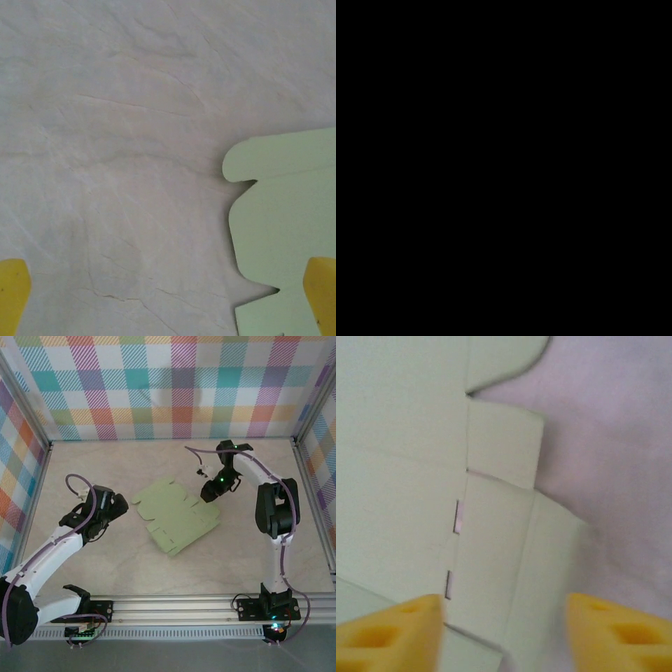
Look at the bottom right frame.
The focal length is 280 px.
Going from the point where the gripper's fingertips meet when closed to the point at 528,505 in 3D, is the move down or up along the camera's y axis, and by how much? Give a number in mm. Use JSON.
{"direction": "up", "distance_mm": 34}

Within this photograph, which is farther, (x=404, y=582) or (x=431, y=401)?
(x=404, y=582)

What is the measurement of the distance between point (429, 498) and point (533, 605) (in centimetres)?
8.8

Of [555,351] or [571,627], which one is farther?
[555,351]

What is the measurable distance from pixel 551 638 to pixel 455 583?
65 mm

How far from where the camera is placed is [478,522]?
159 mm

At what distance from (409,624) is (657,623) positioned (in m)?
0.063

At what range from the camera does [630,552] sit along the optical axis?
133 mm

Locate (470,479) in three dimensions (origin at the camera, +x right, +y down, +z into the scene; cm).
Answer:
(-1.9, -1.4, 15.5)

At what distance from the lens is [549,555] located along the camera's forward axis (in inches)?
5.80

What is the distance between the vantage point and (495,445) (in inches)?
5.75

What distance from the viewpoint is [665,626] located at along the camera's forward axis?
2.68 inches

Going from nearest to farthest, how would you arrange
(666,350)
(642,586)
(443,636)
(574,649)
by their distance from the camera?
(574,649) < (666,350) < (642,586) < (443,636)

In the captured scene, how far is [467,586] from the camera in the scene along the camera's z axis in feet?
0.557

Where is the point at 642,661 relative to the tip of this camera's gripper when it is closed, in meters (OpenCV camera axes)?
(0.029, -0.002, -0.035)

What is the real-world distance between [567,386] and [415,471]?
98 mm

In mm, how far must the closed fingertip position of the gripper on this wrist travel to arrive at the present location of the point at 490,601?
77

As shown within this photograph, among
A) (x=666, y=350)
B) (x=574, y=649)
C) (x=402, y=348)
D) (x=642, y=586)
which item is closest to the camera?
(x=574, y=649)

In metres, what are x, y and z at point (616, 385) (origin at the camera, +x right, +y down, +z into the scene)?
(0.050, -0.052, 0.121)

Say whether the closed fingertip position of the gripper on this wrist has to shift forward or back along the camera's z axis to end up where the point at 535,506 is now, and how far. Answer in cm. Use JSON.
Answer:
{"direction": "forward", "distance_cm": 5.2}

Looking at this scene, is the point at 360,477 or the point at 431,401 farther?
the point at 360,477

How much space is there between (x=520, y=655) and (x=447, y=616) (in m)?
0.052

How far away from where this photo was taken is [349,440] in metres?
0.181

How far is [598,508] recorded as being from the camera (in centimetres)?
13.4

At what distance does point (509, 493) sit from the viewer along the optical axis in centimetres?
14.9

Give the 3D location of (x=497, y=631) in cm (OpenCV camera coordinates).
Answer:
(-0.4, 7.9, 16.8)

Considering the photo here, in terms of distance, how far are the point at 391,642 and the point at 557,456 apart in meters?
0.106
